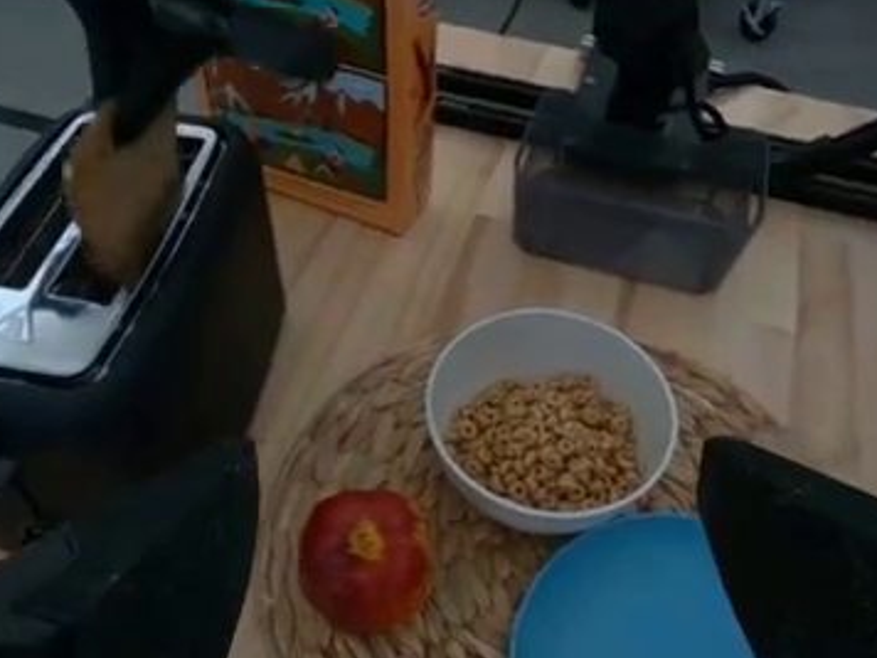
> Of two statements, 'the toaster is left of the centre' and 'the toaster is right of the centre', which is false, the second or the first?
the second
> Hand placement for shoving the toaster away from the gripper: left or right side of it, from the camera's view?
right
